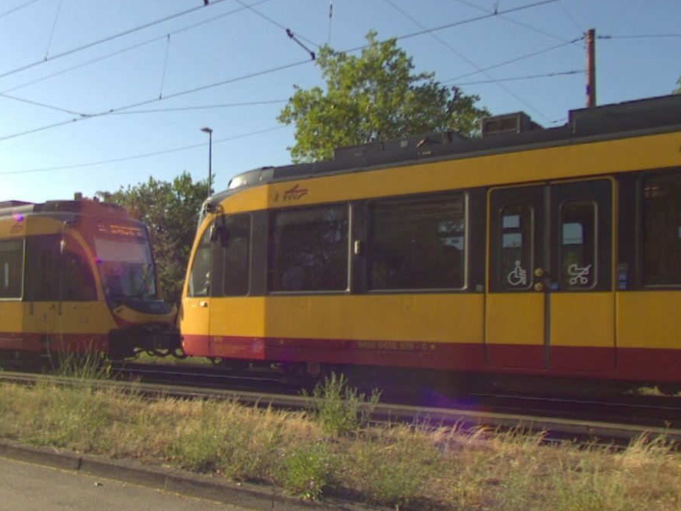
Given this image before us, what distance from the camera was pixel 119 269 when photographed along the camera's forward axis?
14491 millimetres

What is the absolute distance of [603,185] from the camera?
10218mm

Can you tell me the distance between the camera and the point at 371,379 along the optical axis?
11669 mm

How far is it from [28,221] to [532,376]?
1076cm

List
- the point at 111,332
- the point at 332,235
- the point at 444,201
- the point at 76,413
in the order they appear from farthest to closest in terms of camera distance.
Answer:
1. the point at 111,332
2. the point at 332,235
3. the point at 444,201
4. the point at 76,413

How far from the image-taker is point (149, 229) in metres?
15.4

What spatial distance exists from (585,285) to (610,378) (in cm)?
112

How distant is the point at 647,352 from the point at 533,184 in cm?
239

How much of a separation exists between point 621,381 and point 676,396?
0.56 m

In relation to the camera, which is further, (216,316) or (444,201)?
(216,316)

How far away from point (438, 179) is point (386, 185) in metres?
0.77

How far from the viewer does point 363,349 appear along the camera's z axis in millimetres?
11482

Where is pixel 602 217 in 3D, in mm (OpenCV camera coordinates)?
(3691, -512, 12298)

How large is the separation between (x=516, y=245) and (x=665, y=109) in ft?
7.30

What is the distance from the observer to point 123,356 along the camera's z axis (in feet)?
47.0

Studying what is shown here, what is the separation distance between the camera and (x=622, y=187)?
33.1 ft

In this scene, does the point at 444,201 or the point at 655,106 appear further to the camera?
the point at 444,201

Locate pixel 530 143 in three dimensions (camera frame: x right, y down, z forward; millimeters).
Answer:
(2382, -1402, 10842)

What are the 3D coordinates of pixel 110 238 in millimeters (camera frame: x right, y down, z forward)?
(-4493, -347, 14612)

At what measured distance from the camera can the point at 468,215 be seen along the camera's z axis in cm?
1328

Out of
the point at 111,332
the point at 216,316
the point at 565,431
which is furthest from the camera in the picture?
the point at 111,332

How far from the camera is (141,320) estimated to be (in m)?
14.5

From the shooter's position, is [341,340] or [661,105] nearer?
[661,105]
